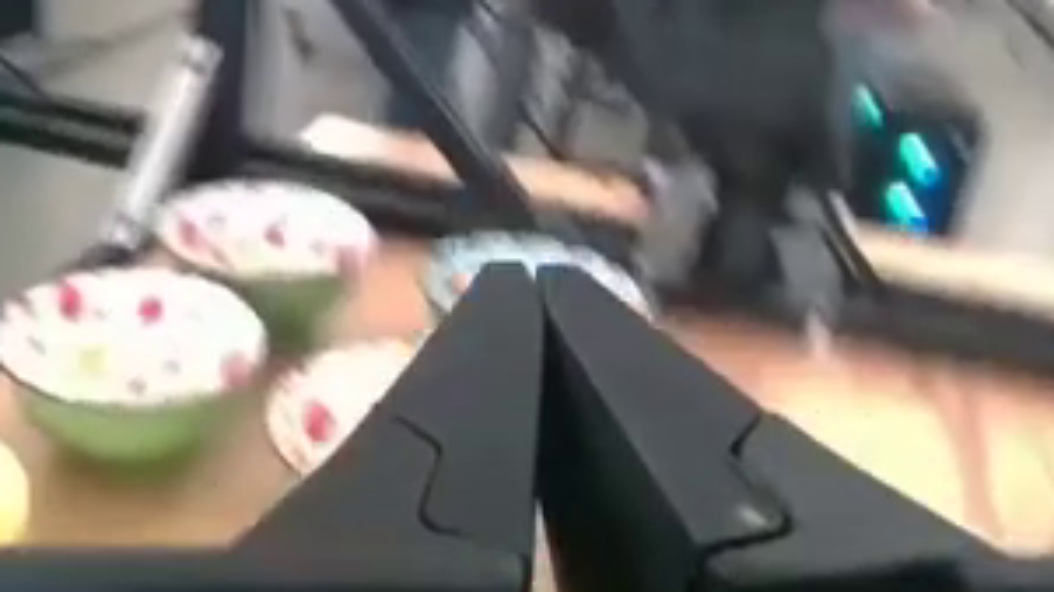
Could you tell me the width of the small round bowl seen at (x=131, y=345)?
roughly 115 millimetres
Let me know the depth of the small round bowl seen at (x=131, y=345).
Looks like 569 millimetres.
